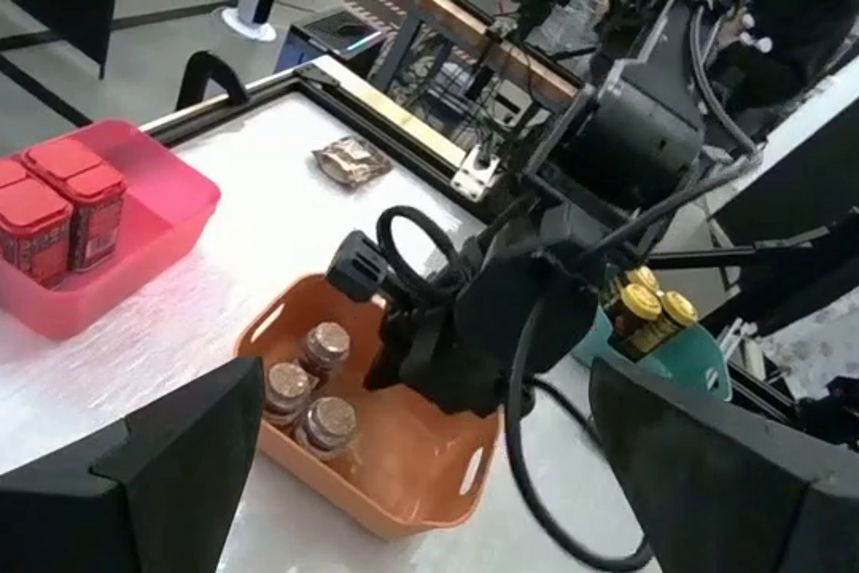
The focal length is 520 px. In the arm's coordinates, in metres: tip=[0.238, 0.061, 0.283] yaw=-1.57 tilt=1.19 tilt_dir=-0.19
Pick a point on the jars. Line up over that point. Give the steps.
Jars: pixel (285, 387)
Where the gripper would land: below the picture
Offset right in the picture ≈ 0.017 m
Offset up in the picture ≈ 0.149 m
Picture right, in the arm's axes = (cos(yaw), sin(yaw)) = (cos(-1.57), sin(-1.57)) = (0.001, -1.000)
Picture up, in the arm's axes = (-sin(yaw), cos(yaw)) = (1.000, 0.001)
Move = offset right · picture right + offset up · picture up = 0.017 · (0.001, -1.000) + 0.149 · (1.000, 0.001) = (0.149, -0.017) m
Goal = tip + move = (0.238, 0.061) + (0.149, -0.017) = (0.387, 0.044) m
Length of the move = √(0.149² + (-0.017)²) = 0.150 m
Lined up already (within 0.02 m)? 0.150 ≥ 0.02, so no
